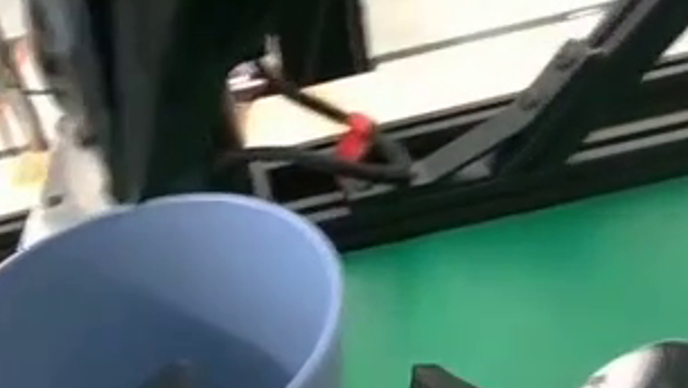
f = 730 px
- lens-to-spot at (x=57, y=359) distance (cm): 15.1
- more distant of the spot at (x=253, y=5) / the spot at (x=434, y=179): spot at (x=434, y=179)
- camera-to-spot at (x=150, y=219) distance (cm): 15.6
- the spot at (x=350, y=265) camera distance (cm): 30.3
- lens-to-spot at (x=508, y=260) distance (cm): 29.2
